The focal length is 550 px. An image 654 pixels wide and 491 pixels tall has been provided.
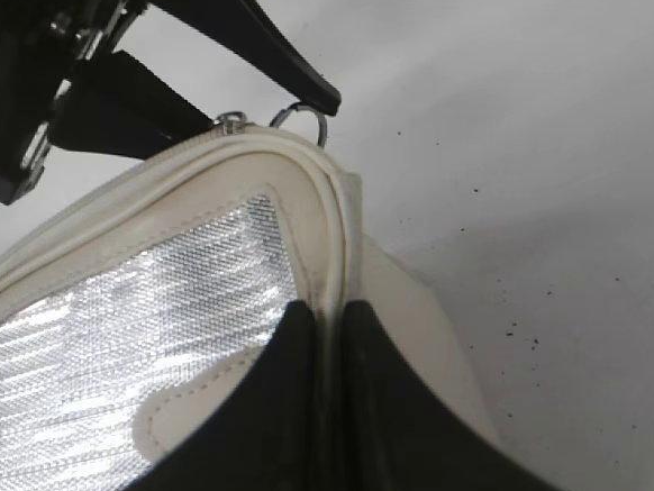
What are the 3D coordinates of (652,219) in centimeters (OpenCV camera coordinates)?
(10.8, -0.9, 18.3)

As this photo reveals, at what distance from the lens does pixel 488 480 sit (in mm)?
61

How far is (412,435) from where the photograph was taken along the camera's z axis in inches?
2.84

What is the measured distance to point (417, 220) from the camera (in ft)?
0.706

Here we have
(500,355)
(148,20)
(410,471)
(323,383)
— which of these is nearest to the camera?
(410,471)

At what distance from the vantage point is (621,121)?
7.63 inches

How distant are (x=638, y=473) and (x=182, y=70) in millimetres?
261

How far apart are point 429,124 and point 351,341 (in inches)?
5.73

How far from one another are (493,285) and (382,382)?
0.124m

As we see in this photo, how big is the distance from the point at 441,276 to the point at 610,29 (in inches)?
4.39

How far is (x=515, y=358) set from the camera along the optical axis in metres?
0.189

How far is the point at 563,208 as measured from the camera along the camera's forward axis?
0.195m

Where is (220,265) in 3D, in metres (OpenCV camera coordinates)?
(-0.029, 0.005, 0.149)

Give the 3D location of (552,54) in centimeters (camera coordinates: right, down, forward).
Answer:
(8.6, -7.3, 21.0)

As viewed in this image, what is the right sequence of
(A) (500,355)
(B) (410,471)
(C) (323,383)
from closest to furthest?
(B) (410,471), (C) (323,383), (A) (500,355)

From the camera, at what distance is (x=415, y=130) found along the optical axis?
22.5 centimetres

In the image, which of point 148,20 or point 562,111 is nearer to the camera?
point 562,111

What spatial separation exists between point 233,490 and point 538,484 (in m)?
0.033

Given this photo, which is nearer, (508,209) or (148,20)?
(508,209)

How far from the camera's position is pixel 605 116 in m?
0.197

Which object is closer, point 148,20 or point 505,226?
point 505,226

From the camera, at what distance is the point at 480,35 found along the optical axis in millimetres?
224

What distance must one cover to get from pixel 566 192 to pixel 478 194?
3.1cm
